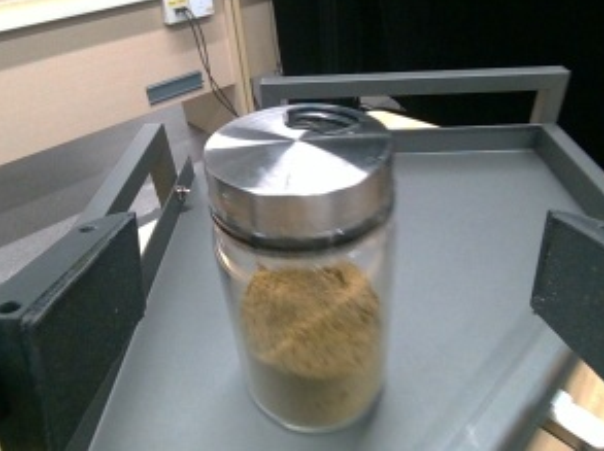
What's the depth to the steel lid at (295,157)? 5.1 inches
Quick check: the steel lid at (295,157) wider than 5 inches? no
